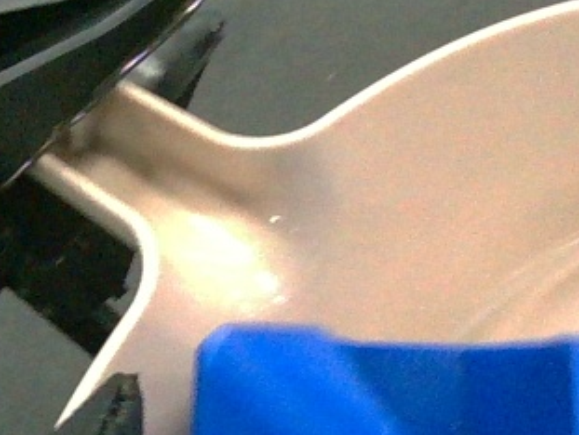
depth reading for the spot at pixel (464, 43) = 167 mm.
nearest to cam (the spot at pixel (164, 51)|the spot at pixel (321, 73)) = The spot at pixel (164, 51).
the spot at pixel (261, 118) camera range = 543 mm.
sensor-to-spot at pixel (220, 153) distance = 166 mm.
